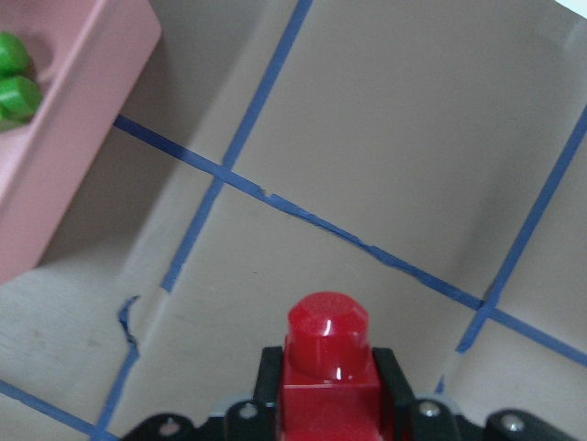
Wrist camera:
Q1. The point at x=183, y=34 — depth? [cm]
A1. 33.5

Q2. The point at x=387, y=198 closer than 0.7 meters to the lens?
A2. yes

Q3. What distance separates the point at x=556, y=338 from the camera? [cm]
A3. 35.1

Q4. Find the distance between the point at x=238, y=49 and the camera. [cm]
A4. 33.5

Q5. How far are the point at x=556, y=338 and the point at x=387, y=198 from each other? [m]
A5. 0.182

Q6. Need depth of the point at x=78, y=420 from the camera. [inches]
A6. 14.2

